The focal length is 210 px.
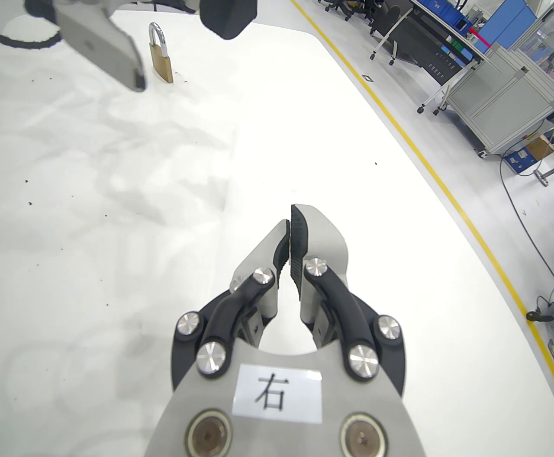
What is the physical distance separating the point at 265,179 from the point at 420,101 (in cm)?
314.2

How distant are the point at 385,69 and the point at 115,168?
342.3cm

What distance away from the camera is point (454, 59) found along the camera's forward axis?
6.658 ft

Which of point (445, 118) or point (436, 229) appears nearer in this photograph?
point (436, 229)

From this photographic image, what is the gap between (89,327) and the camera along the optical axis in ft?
0.48

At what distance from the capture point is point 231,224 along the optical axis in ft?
0.70

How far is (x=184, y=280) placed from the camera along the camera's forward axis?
17.9 cm

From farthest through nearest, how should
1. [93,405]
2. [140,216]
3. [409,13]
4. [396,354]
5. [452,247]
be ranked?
[409,13] > [452,247] > [140,216] > [93,405] > [396,354]

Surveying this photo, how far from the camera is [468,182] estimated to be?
1896 millimetres

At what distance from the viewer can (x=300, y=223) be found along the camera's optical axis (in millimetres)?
106

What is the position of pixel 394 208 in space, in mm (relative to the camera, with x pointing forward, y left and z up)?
(292, -164, 12)

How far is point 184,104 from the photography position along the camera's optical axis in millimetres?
276

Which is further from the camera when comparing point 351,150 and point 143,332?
point 351,150

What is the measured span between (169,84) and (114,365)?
1.107 ft

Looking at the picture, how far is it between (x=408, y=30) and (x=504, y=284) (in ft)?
9.63

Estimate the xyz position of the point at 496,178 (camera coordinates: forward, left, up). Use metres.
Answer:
(2.141, -2.415, 0.426)

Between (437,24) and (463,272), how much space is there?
10.367 ft

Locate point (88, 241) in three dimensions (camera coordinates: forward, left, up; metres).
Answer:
(0.172, 0.168, -0.022)

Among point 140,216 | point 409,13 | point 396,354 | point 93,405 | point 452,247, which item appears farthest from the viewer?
point 409,13

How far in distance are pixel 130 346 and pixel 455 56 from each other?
129.03 inches

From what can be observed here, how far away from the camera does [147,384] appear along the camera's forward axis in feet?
0.46

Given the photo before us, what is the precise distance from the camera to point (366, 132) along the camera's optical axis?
0.36 meters

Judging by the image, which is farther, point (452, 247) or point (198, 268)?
point (452, 247)
